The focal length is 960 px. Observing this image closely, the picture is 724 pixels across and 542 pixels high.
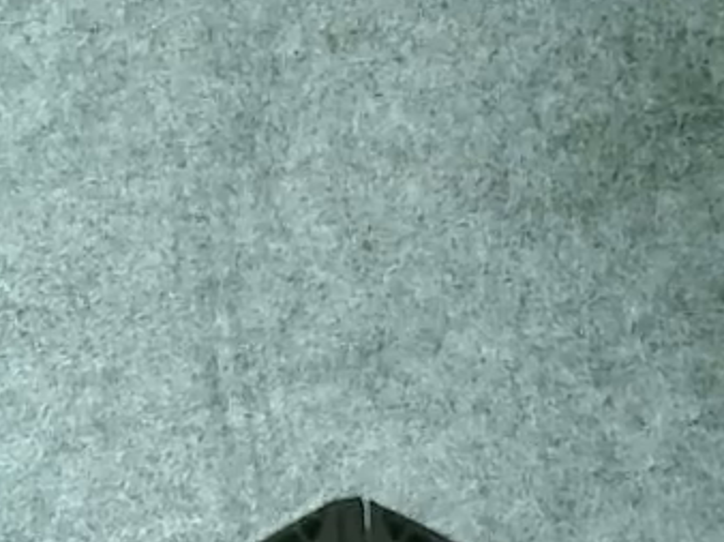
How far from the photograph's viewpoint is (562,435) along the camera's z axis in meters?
0.244

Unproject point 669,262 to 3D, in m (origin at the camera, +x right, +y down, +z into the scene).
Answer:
(0.077, -0.002, 0.240)

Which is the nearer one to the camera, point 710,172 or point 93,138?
point 710,172

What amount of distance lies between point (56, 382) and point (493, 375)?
11.7 cm

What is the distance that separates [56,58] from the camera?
26.3 cm

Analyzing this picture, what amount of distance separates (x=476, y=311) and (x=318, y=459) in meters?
0.058

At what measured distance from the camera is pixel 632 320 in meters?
0.242

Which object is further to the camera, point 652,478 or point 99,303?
point 99,303

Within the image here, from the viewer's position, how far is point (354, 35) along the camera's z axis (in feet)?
0.826

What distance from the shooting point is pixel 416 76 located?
249mm

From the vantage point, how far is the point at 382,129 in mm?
250

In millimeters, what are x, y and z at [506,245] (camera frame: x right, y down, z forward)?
(37, -7, 246)

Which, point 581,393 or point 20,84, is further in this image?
point 20,84

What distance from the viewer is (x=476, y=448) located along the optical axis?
0.247m

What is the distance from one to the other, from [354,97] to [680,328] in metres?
0.101

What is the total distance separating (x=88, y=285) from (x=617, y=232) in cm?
13.9

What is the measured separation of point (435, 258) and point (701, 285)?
67 mm

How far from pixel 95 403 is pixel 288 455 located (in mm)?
54

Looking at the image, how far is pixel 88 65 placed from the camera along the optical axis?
0.262 meters

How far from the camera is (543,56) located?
24.4 cm

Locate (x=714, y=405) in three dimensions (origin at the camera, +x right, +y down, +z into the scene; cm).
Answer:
(8.9, 3.4, 23.9)
